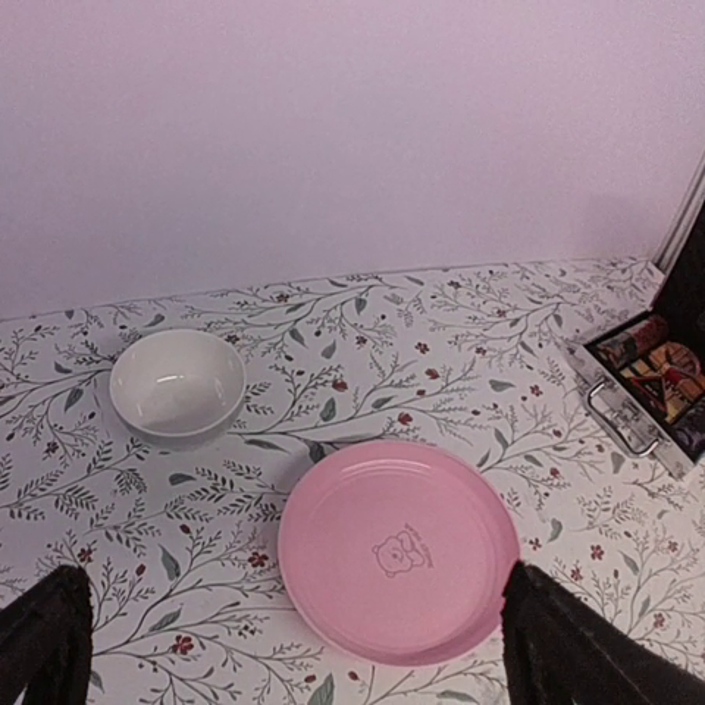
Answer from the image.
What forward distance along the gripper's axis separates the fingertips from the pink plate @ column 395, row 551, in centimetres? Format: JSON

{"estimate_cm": 20.5}

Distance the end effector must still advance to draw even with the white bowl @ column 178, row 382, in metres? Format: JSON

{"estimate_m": 0.331}

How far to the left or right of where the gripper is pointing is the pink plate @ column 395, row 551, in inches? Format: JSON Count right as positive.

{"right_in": 3.1}

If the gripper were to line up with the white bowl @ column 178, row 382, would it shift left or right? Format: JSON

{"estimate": "left"}

